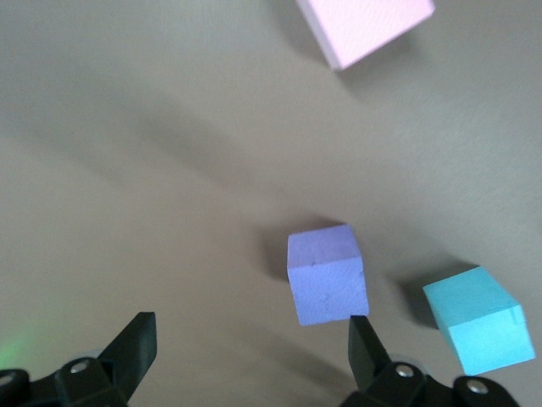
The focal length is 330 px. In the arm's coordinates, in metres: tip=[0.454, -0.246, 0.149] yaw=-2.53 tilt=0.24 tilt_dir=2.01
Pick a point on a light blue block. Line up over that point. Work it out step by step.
Light blue block: pixel (480, 320)
Going straight down, the gripper lands at: (269, 220)
Offset right in the picture ≈ 0.179 m
Offset up in the picture ≈ -0.068 m
Picture right, in the arm's axes = (cos(yaw), sin(yaw)) = (cos(-2.53), sin(-2.53)) = (-0.819, -0.574)
Picture up, in the arm's axes = (-sin(yaw), cos(yaw)) = (0.574, -0.819)
Move = offset right * picture right + offset up * picture up = 0.179 * (-0.819, -0.574) + (-0.068) * (0.574, -0.819) = (-0.186, -0.047) m
New position = tip + move = (0.454, -0.246) + (-0.186, -0.047) = (0.268, -0.293) m
Length of the move = sqrt((-0.186)^2 + (-0.047)^2) = 0.192 m
Lined up to begin with (within 0.02 m)? 0.192 >= 0.02, so no
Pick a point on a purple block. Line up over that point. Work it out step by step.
Purple block: pixel (326, 277)
Going straight down, the gripper lands at: (269, 220)
Offset right in the picture ≈ 0.048 m
Offset up in the picture ≈ -0.025 m
Picture right, in the arm's axes = (cos(yaw), sin(yaw)) = (cos(-2.53), sin(-2.53)) = (-0.819, -0.574)
Picture up, in the arm's axes = (-sin(yaw), cos(yaw)) = (0.574, -0.819)
Move = offset right * picture right + offset up * picture up = 0.048 * (-0.819, -0.574) + (-0.025) * (0.574, -0.819) = (-0.054, -0.007) m
New position = tip + move = (0.454, -0.246) + (-0.054, -0.007) = (0.400, -0.253) m
Length of the move = sqrt((-0.054)^2 + (-0.007)^2) = 0.054 m
Lined up to begin with (within 0.02 m)? 0.054 >= 0.02, so no
